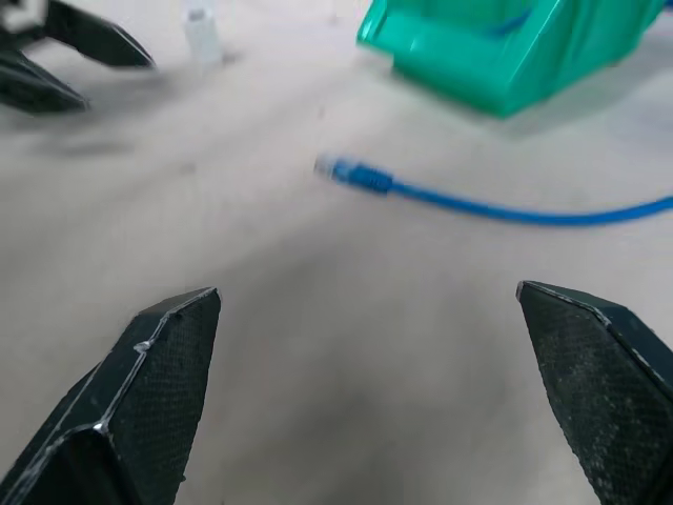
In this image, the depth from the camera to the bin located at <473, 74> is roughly 22.7 cm.
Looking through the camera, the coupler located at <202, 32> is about 29.0 cm away.
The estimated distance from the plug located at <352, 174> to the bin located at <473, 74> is 9.6 cm.
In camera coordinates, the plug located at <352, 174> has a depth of 19.6 cm.
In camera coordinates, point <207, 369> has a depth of 9.0 cm.
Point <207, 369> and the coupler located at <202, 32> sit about 27.7 cm from each other.
